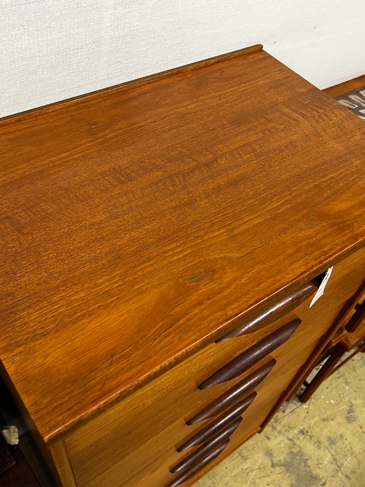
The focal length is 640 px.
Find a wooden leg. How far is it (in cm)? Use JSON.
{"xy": [323, 372], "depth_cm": 169.7}
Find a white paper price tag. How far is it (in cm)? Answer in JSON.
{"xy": [321, 286], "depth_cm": 102.7}
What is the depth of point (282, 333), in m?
1.073
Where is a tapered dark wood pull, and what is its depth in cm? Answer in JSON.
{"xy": [273, 311], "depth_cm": 93.8}
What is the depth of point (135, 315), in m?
0.855
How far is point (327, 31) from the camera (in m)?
1.561
